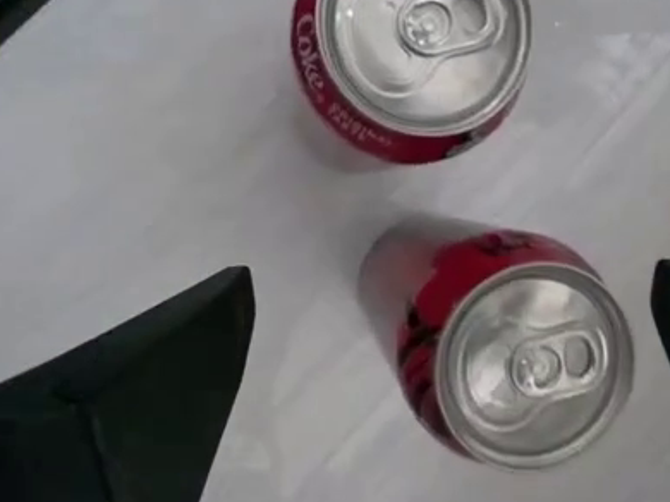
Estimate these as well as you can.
the can at x=409, y=33 separation from fingertips - 69 millimetres
